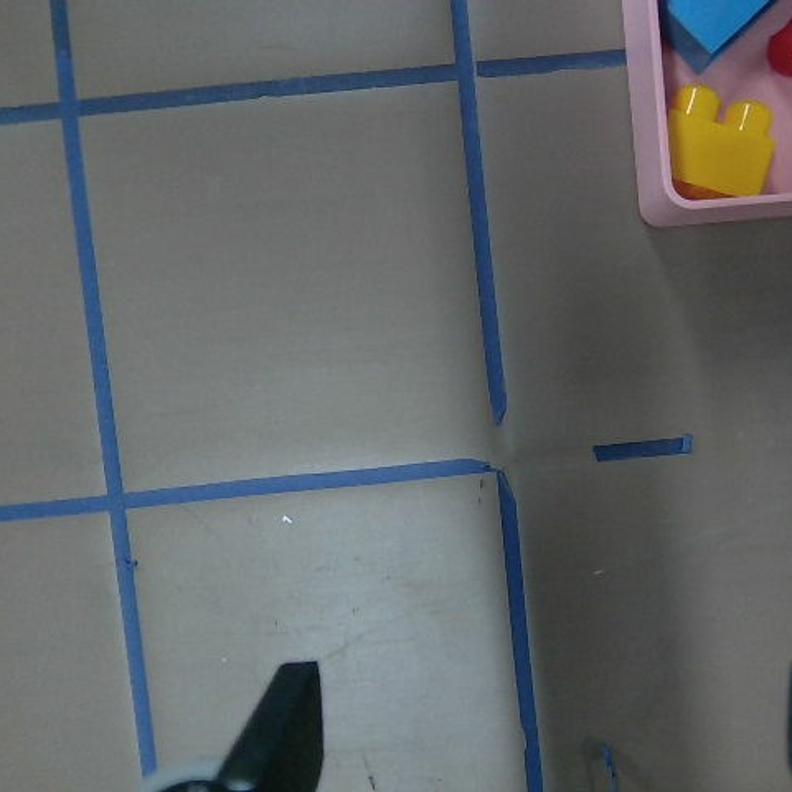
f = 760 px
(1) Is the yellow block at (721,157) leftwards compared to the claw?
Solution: no
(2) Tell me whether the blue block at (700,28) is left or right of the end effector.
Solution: right
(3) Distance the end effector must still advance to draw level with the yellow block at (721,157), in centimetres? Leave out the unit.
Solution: 29.2
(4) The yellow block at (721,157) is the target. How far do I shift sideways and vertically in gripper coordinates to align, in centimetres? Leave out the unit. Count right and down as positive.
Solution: [11.0, -16.2]
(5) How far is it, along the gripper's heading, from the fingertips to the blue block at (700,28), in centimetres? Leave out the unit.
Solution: 29.4
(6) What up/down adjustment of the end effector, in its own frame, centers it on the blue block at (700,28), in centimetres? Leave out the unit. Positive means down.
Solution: -23.2
